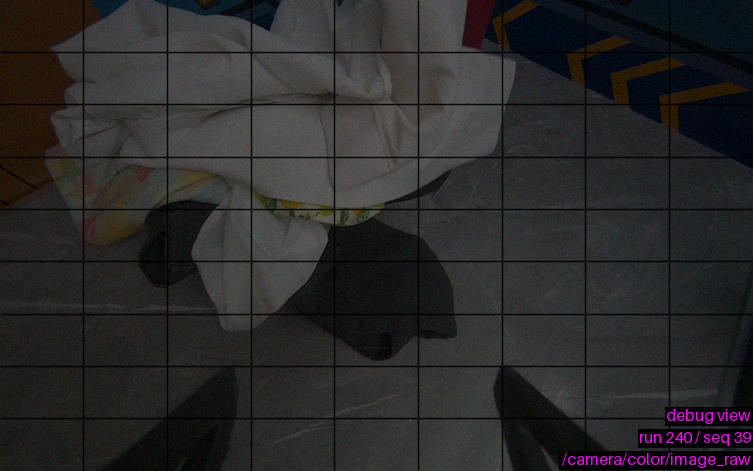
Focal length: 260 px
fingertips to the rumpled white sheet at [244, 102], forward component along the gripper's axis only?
21.6 cm.
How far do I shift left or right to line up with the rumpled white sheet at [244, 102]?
11.6 cm to the left.
